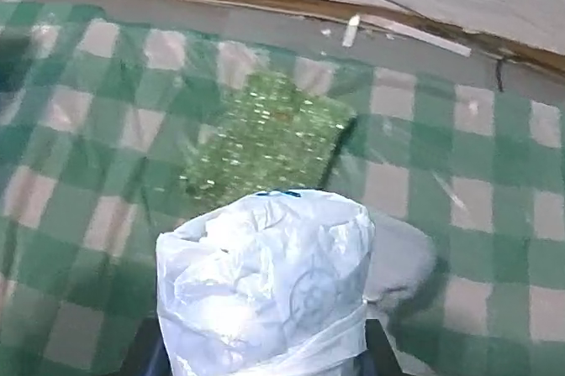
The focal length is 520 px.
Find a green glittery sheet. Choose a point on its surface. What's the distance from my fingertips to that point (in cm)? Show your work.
Where the fingertips would meet: pixel (263, 347), depth ≈ 12.9 cm
Green glittery sheet: pixel (279, 132), depth ≈ 32.5 cm
Ahead = object depth - fingertip depth = 32.5 - 12.9 = 19.6 cm
Right of the fingertips ≈ 1.2 cm
Down from the fingertips ≈ -8.2 cm
Straight-line distance = √(ahead² + right² + down²) = √(19.6² + 1.2² + (-8.2)²) = 21.3 cm
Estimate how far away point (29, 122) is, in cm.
32.4
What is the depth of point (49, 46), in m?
0.368
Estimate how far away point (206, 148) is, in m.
0.318
